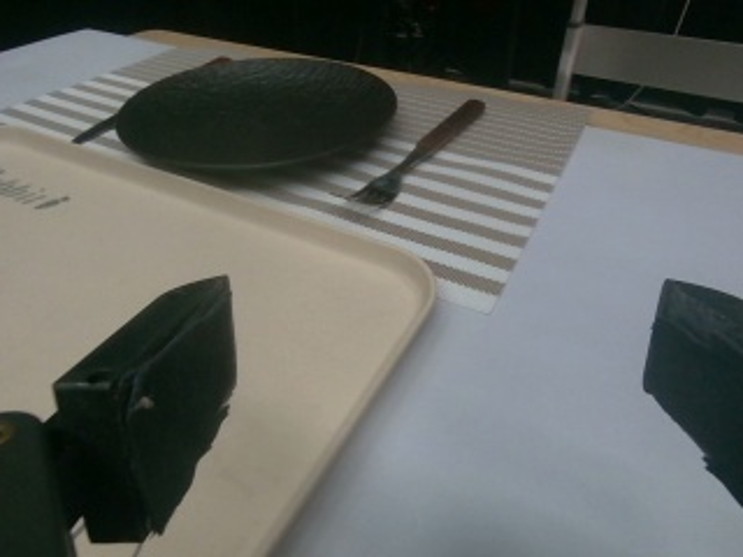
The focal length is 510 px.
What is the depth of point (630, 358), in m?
0.224
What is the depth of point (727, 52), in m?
1.383
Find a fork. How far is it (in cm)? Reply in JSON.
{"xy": [377, 193], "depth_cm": 32.6}
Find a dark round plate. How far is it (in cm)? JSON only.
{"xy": [258, 112], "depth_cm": 40.9}
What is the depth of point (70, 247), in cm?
28.0
